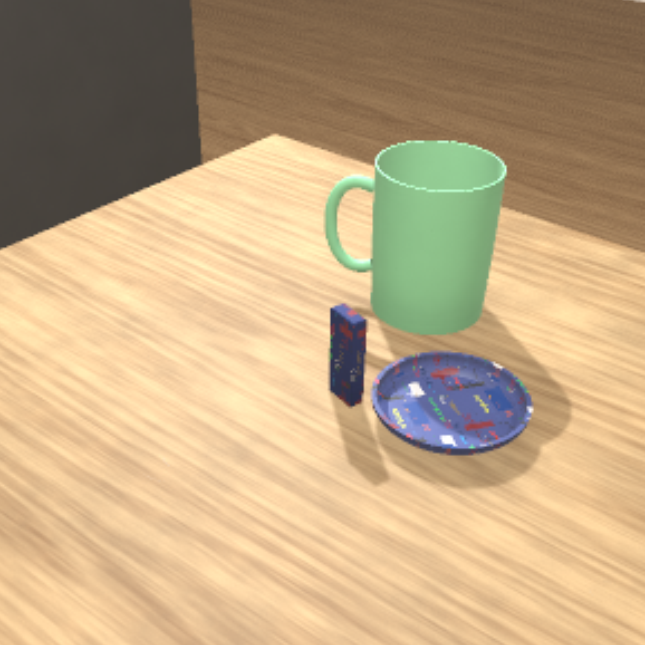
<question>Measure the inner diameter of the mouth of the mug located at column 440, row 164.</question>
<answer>95 mm</answer>
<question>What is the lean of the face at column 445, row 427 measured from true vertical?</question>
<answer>90°</answer>
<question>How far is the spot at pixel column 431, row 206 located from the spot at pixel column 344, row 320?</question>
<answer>115 mm</answer>
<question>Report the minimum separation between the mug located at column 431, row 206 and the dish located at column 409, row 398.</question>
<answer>47 mm</answer>
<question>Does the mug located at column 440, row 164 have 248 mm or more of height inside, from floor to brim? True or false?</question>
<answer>False</answer>
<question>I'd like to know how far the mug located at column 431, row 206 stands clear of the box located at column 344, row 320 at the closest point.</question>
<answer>87 mm</answer>
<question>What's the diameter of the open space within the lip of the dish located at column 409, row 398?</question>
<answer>103 mm</answer>
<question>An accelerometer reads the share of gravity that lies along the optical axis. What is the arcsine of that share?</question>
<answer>32°</answer>
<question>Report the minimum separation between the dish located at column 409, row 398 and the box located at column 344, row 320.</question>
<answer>6 mm</answer>
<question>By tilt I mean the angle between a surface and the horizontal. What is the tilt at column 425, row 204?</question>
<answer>90°</answer>
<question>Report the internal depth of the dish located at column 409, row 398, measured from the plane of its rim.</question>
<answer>13 mm</answer>
